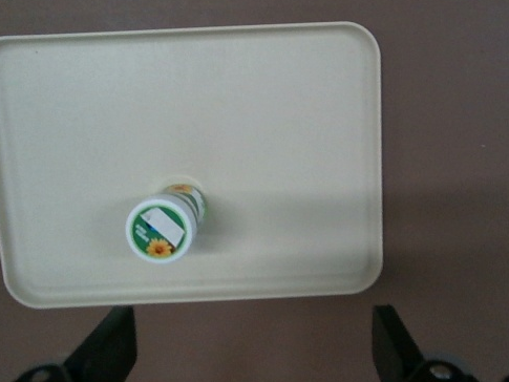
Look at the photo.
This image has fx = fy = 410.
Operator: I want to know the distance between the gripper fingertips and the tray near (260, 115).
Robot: 264 millimeters
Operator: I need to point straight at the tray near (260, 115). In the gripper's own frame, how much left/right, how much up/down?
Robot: left 11 millimeters / up 74 millimeters
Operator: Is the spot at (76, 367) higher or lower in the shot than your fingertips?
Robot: lower
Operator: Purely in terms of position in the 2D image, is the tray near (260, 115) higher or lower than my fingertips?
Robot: higher
